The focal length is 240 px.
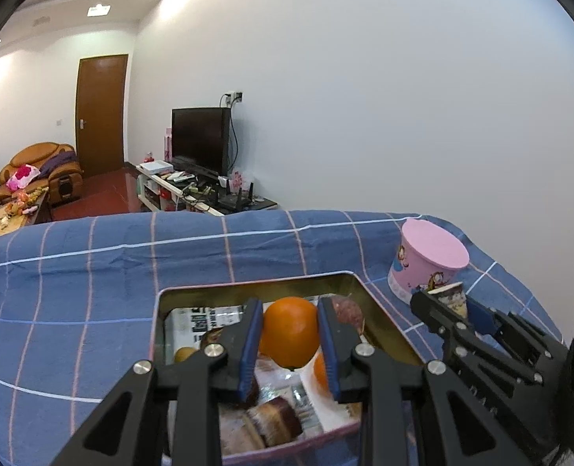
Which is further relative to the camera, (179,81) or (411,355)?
(179,81)

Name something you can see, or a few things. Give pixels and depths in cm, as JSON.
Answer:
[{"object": "orange", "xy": [290, 331], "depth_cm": 10.8}, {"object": "tin", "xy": [257, 283], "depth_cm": 22.3}]

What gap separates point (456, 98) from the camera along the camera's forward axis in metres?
0.651

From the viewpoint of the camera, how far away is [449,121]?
705 mm

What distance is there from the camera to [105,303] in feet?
0.673

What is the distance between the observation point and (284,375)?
0.182 m

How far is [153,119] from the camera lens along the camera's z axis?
2352mm

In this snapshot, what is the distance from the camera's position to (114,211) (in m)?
2.051

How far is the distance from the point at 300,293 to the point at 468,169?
34.94 inches

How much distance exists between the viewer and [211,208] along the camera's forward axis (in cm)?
125.4

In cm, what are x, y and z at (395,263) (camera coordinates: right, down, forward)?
(14.6, 4.0, 29.8)

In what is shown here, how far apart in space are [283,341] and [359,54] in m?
1.191

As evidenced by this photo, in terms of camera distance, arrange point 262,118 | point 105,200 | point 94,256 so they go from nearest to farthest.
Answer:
1. point 94,256
2. point 262,118
3. point 105,200

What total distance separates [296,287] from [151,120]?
3087 millimetres

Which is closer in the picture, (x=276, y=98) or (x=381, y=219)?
(x=381, y=219)

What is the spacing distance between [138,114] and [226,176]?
2.548 m

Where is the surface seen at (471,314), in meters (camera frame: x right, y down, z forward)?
(0.138, 0.059, 0.133)

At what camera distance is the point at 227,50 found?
1.338 metres
